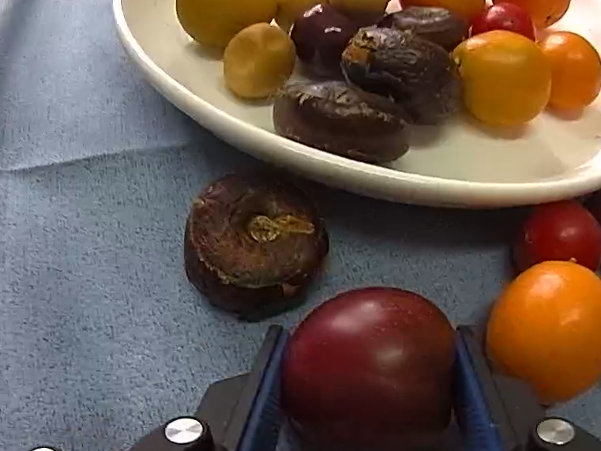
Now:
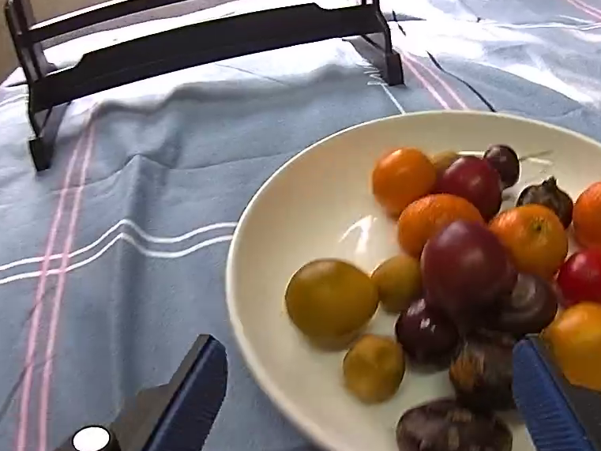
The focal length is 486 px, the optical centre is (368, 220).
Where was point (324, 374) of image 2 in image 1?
[205, 75]
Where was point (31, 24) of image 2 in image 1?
out of view
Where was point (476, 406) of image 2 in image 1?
[371, 91]
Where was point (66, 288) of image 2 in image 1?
out of view
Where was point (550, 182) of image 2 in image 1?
out of view
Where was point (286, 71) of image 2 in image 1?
out of view
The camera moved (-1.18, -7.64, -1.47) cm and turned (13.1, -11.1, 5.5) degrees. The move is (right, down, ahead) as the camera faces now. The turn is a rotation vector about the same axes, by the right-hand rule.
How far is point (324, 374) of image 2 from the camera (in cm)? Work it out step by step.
Match in image 1: (205, 75)
Lens distortion: too large to triangulate
Depth ~ 20.5 cm
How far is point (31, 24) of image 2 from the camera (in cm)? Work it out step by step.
Match in image 1: out of view, so can't triangulate
Depth ~ 34.8 cm
